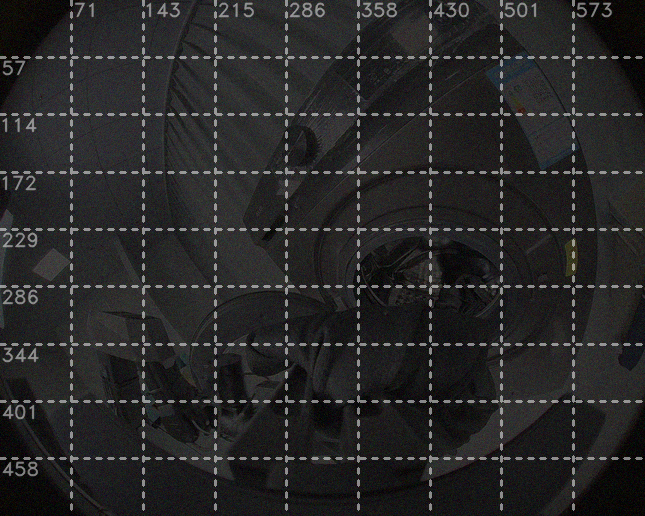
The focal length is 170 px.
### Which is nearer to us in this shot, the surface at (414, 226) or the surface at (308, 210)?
Comparing the surface at (414, 226) and the surface at (308, 210), the smaller distance from the camera belongs to the surface at (414, 226).

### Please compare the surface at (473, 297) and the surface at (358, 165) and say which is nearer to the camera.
The nearer to the camera, of the surface at (473, 297) and the surface at (358, 165), is the surface at (358, 165).

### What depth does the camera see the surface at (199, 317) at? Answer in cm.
The distance from the camera to the surface at (199, 317) is 279.6 cm.

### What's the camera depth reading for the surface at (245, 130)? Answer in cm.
The surface at (245, 130) is at a depth of 84.7 cm.

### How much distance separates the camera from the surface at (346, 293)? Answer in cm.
The depth at the surface at (346, 293) is 36.6 cm.

